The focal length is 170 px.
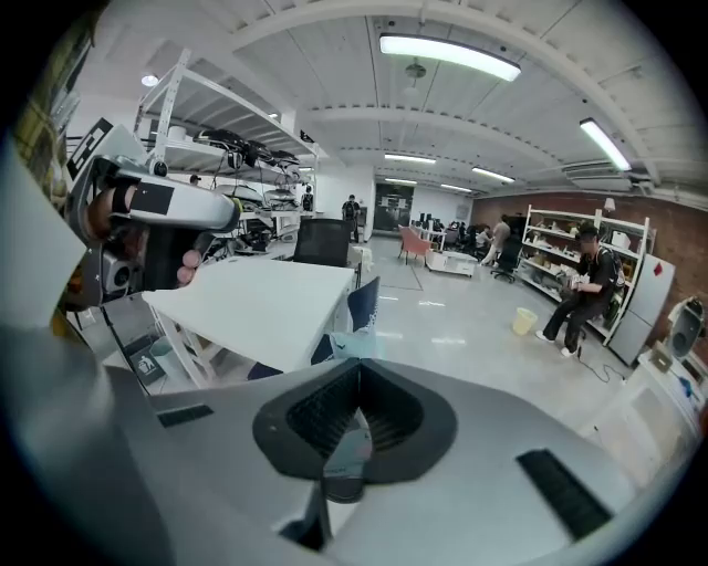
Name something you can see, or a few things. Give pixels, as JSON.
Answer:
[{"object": "thin teal sheet", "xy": [352, 451]}, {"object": "bucket", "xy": [524, 321]}]

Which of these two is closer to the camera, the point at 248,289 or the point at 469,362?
the point at 248,289

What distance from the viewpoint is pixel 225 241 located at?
3.976ft

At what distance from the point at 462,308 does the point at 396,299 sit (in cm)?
92.7

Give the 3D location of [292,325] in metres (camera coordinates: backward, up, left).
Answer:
(-0.404, -0.125, 0.173)

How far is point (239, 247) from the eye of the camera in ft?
4.51

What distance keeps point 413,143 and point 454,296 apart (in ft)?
11.65

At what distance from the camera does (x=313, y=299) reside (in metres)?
0.54

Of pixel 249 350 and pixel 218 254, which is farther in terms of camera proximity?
pixel 218 254

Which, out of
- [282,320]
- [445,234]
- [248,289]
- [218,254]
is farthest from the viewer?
[445,234]

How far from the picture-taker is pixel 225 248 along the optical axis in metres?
1.07

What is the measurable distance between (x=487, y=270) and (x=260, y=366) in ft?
17.43

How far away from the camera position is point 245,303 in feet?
1.54

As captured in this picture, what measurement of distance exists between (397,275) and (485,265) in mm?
3513

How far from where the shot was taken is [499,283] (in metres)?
3.11

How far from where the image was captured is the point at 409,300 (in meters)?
2.20

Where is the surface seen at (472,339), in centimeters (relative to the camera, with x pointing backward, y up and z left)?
(-145.7, -64.0, -114.8)

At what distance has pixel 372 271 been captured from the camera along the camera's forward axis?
3216mm
